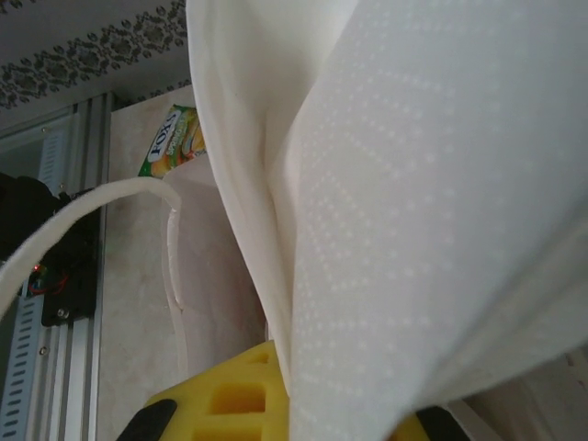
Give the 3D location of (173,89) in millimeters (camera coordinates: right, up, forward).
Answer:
(-228, 254, 677)

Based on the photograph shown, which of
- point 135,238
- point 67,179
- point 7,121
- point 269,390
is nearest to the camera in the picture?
point 269,390

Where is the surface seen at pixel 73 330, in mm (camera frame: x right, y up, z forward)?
(-281, -135, 455)

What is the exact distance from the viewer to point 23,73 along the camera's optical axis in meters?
0.588

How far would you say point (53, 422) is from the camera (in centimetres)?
40.7

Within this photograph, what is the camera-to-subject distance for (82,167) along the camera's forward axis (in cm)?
58.0

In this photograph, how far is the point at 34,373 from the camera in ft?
1.440

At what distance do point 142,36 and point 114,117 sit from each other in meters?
0.142

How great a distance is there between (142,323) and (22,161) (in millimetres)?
418

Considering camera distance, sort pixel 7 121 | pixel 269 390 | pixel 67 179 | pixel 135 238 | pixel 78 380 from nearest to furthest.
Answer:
pixel 269 390 < pixel 78 380 < pixel 135 238 < pixel 67 179 < pixel 7 121

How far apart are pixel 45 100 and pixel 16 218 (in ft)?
1.205

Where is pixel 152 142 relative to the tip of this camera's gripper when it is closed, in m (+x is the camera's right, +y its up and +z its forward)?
(-0.216, 0.160, 0.456)

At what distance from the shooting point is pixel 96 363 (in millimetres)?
427

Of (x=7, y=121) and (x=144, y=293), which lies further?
(x=7, y=121)

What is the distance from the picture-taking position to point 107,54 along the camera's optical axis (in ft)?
1.945

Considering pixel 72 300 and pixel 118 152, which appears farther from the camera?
pixel 118 152

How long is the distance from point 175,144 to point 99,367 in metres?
0.308

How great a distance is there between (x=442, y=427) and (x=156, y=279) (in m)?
0.451

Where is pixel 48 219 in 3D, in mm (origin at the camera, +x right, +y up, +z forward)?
(-277, 6, 404)

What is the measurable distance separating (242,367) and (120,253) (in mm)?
471

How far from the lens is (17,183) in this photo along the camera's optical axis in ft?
1.276

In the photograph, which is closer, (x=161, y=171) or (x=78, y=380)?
(x=78, y=380)

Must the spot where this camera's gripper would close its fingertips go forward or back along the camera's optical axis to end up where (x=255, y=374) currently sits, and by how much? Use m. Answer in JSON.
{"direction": "back", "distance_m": 0.020}

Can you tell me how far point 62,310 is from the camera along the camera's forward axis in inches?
18.04

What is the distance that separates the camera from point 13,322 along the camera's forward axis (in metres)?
0.481

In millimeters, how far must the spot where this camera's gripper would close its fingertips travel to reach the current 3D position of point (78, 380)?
442

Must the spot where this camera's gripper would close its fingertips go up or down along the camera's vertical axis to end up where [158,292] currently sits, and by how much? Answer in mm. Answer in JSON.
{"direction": "down", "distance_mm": 50}
